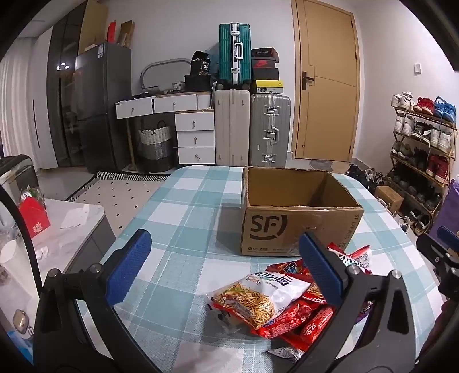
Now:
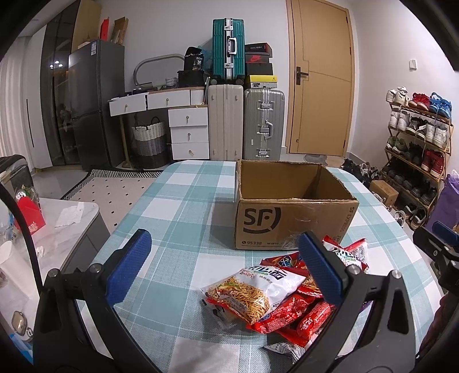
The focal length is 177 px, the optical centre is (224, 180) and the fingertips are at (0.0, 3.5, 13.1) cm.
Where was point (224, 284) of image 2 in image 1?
[230, 289]
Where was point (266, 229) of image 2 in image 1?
[273, 236]
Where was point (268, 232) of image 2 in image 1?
[274, 239]
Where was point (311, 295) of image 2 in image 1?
[315, 301]
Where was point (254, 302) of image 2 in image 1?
[260, 307]
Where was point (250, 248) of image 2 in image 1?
[256, 254]
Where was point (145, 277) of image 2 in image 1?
[151, 281]
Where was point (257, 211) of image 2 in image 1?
[264, 218]
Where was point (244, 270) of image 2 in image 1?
[250, 276]
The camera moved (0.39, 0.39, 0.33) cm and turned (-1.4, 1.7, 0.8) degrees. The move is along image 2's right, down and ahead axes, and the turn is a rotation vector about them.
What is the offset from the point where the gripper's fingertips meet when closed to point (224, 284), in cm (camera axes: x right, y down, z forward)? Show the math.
Same point in image 1: (230, 289)
Lens distortion: too large to triangulate
Depth by eye ≈ 21.6 cm
Right of the camera ≈ -0.1 cm
Down from the camera ≈ 14.4 cm
Offset = (right, down, depth) - fingertips = (-0.1, 14.4, 21.6) - (0.0, 3.5, 13.1) = (-0.1, 10.9, 8.5) cm
Would closing now pinch that exact spot? no
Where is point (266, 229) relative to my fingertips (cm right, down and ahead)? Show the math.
Same point in image 1: (273, 236)
Lens distortion: small
With the camera's turn undone = (273, 236) rotated by (1.4, -1.7, -0.8) degrees = (268, 230)
Disparity in x = 268 - 266 = 2 px, too small to triangulate
Depth by eye ≈ 29.6 cm
Right of the camera ≈ 7.4 cm
Down from the camera ≈ 8.6 cm
Offset = (right, down, depth) - fingertips = (7.4, 8.6, 29.6) - (0.0, 3.5, 13.1) = (7.4, 5.1, 16.5) cm
Would closing now pinch that exact spot? no
